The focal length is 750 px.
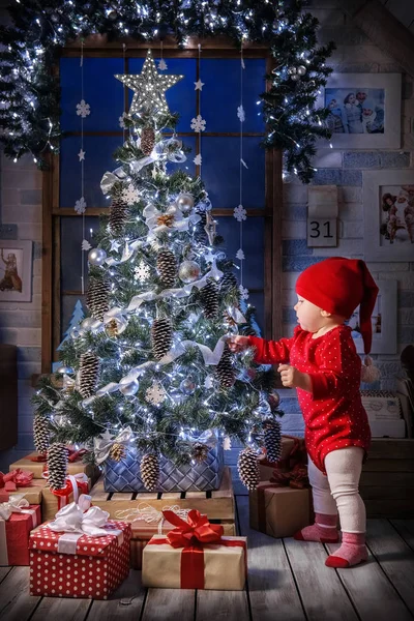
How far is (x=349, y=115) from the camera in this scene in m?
4.19

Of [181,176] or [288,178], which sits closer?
[181,176]

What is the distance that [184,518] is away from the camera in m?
3.03

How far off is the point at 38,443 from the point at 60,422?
161 millimetres

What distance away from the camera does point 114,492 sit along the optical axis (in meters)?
3.28

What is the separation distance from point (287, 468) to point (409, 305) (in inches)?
47.9

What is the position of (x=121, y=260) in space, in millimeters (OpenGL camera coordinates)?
(-364, 214, -3213)

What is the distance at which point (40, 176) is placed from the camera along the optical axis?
166 inches

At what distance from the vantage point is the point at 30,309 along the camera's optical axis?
4.23m

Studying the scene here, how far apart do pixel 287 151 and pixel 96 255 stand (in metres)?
1.45

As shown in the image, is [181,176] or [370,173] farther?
[370,173]

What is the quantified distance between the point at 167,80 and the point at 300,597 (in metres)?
2.34

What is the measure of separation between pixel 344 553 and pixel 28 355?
211 cm

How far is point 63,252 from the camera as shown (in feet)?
13.9

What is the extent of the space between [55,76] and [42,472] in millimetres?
2204

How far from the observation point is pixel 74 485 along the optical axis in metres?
2.93

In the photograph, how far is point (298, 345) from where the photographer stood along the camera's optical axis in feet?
10.6

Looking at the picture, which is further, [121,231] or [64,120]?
[64,120]

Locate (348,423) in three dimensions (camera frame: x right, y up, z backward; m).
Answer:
(0.57, -0.46, -3.03)

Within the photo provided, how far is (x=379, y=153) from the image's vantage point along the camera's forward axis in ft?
13.8

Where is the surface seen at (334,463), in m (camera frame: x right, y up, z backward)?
(0.51, -0.61, -3.00)
